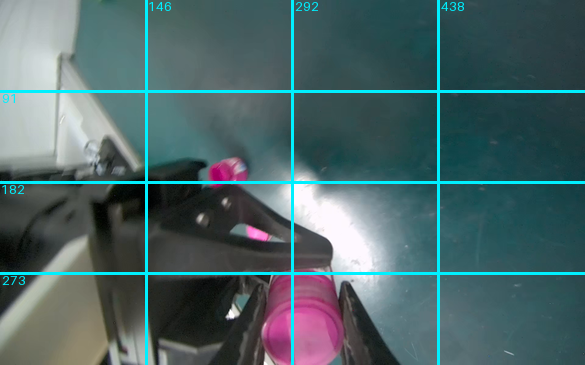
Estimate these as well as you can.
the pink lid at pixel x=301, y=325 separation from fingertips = 18 mm
